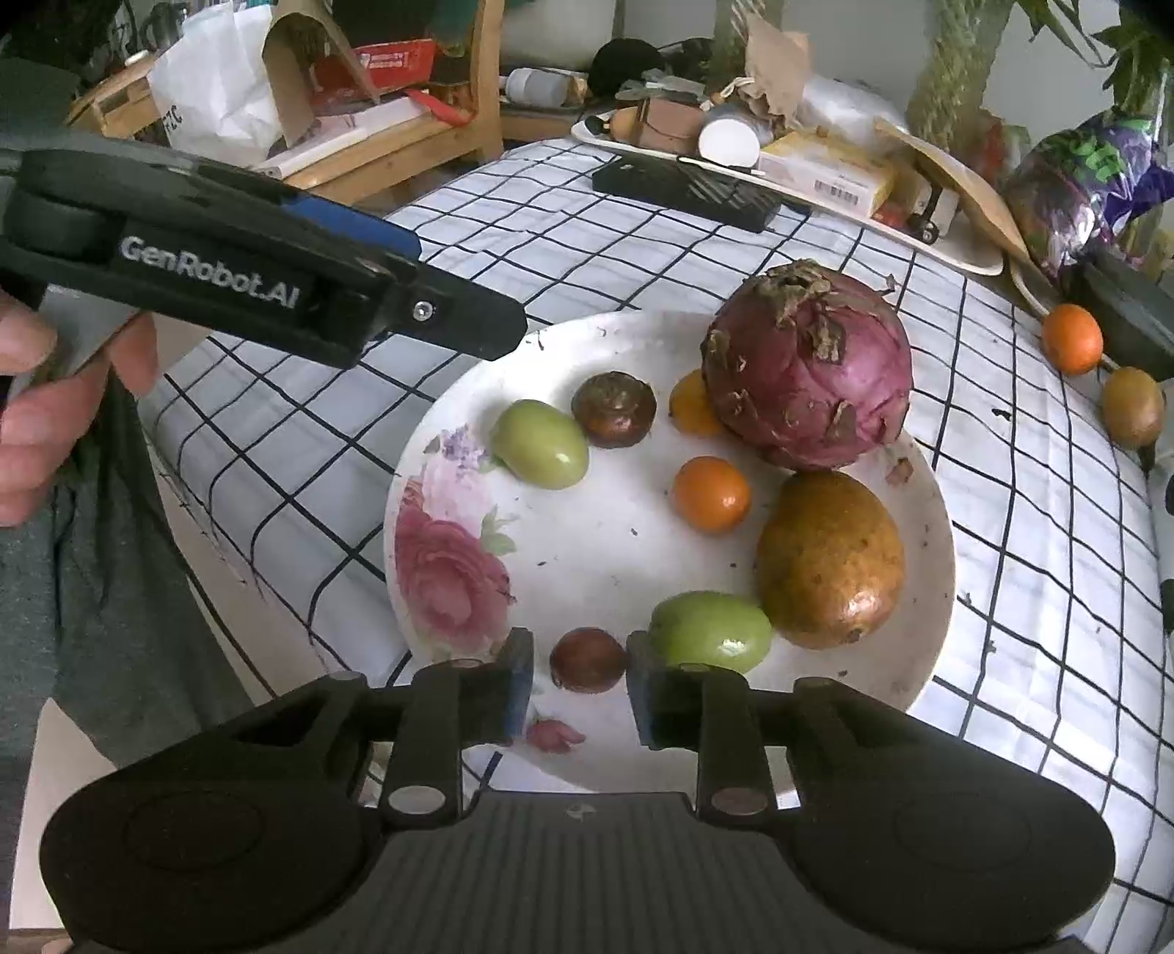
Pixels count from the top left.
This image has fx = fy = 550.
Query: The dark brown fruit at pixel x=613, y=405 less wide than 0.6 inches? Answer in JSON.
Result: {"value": false}
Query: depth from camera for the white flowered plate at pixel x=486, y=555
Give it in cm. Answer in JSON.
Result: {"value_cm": 19.6}
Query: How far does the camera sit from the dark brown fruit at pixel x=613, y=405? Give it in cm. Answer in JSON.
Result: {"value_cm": 21.3}
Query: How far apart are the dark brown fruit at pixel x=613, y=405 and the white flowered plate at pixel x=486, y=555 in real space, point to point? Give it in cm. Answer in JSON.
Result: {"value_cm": 7.6}
